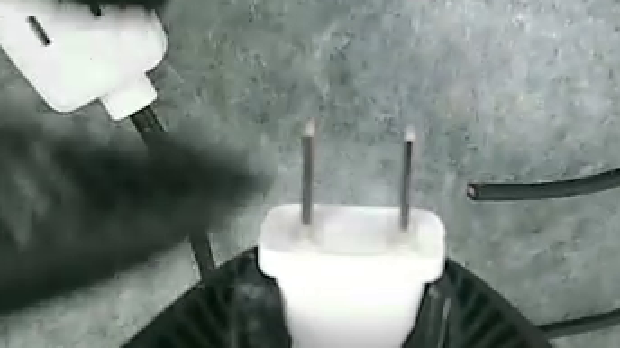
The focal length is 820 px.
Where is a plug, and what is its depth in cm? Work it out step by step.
Location: (352, 267)
Edges: (258, 246), (416, 312)
Span in pixels = sqrt((416 - 258)**2 + (312 - 246)**2) = 171 px
Physical span ~ 2.5 cm
Distance = focal length * physical span / span in pixels = 820 * 2.5 / 171 = 12.0 cm
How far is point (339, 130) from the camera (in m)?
0.22
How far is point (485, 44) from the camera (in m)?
0.22
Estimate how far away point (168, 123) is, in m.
0.21
